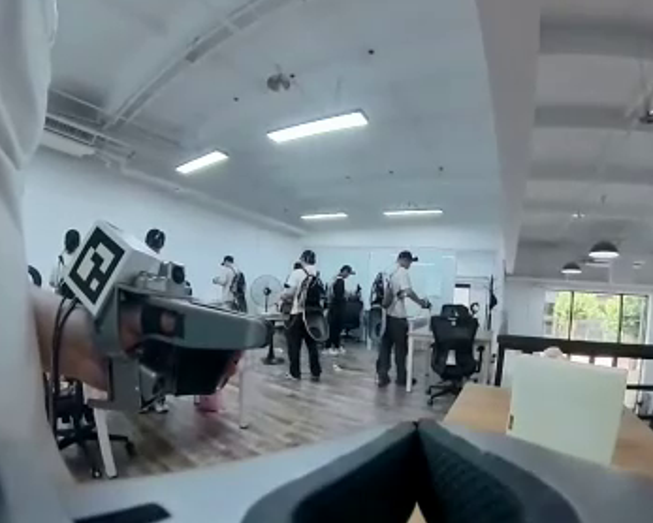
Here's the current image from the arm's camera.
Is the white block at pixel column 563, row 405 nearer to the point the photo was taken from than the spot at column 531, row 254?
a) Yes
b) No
a)
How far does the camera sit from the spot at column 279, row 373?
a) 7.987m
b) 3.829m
b)
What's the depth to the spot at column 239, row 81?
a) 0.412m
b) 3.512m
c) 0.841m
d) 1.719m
b)
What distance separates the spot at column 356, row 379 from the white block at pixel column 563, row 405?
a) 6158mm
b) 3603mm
b)
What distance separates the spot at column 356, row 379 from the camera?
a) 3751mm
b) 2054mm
a)
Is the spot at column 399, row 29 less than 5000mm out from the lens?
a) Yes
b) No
a)
